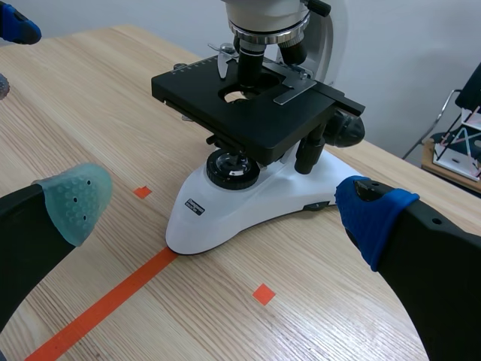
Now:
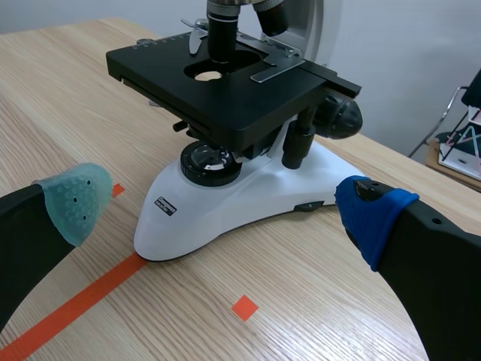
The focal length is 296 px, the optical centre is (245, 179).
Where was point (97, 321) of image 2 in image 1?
[139, 305]
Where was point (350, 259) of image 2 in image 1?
[353, 253]
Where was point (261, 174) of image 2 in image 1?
[276, 178]
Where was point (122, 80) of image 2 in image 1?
[164, 102]
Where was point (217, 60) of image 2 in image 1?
[244, 85]
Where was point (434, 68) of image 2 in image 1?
[429, 71]
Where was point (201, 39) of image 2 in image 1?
[227, 63]
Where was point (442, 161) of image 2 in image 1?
[436, 160]
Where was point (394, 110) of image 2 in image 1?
[391, 111]
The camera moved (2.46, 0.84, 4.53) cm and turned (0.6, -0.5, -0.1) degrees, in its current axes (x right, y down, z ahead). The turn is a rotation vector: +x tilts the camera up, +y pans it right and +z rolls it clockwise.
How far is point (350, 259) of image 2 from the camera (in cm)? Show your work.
Match in image 1: (353, 253)
Lens distortion: small
Corrected for the turn = (353, 253) rotated by (-0.6, 0.5, 0.1) degrees = (356, 257)
Shift in x = 356 - 350 = 6 px, too small to triangulate
Estimated depth ≈ 34.6 cm
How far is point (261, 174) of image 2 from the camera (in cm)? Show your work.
Match in image 1: (276, 178)
Lens distortion: small
Corrected for the turn = (276, 178) rotated by (-0.6, 0.5, 0.1) degrees = (279, 181)
Shift in x = 279 - 261 = 18 px
Pixels from centre = 279 - 245 = 34 px
Depth = (focal length · move right - pixels from centre · move ahead) / shift = (296 · 2.46 - 34 · 4.53) / 18 = (728.16 - 154.02) / 18 = 574.14 / 18 = 31.9 cm
